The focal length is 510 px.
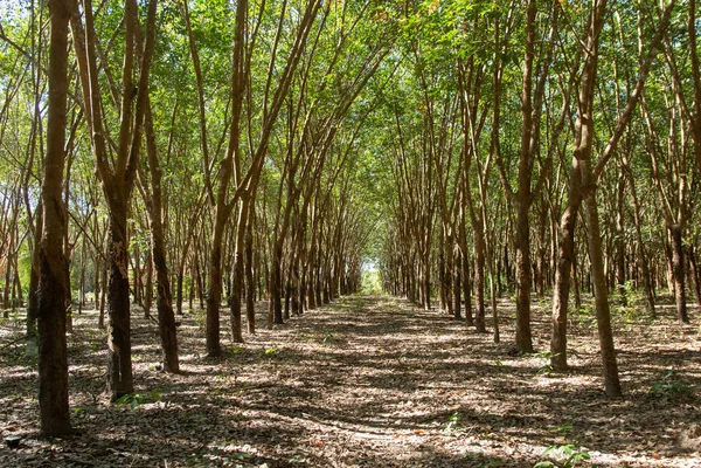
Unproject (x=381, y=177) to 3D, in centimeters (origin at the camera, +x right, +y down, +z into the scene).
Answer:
(166, -304, 2762)

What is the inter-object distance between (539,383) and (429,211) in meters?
11.8

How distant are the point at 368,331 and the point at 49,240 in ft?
34.2

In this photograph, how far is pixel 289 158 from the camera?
14.3 metres

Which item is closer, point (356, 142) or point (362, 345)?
point (362, 345)

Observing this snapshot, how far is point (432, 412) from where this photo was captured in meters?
6.00

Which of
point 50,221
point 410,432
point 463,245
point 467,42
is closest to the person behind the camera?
point 50,221

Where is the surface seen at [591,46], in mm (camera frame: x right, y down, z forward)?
(2812, -2185, 5992)

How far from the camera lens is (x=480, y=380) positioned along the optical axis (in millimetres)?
7480

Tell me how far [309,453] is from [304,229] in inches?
598

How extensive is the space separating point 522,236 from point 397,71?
31.6 ft

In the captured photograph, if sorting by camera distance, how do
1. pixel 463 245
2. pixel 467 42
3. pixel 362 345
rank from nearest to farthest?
1. pixel 467 42
2. pixel 362 345
3. pixel 463 245

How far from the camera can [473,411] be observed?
5.93m

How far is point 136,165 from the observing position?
240 inches

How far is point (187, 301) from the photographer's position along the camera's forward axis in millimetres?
33969

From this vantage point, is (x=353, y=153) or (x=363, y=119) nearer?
(x=363, y=119)

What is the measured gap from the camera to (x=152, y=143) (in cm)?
805

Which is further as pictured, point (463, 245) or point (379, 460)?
point (463, 245)

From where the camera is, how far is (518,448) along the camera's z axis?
468 centimetres

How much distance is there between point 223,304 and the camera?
26812 millimetres

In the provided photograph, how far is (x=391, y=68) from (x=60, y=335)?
13.0 m

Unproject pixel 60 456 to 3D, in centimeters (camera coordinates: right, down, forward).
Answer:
(-242, 186, 429)

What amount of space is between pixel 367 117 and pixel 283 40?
363 centimetres
